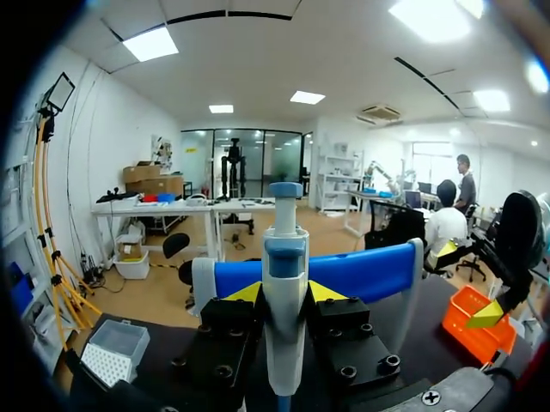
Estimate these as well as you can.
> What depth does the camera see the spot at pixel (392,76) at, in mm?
Around 1666 mm.
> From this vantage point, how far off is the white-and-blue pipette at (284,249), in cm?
It's roughly 8.5 cm from the lens.
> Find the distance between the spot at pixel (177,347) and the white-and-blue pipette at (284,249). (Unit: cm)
About 39.4 cm apart.
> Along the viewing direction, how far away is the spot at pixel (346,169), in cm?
Roughly 460.3 cm from the viewpoint.
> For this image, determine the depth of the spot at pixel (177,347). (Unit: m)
Its depth is about 0.263 m.
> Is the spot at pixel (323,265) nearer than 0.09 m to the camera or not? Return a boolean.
false
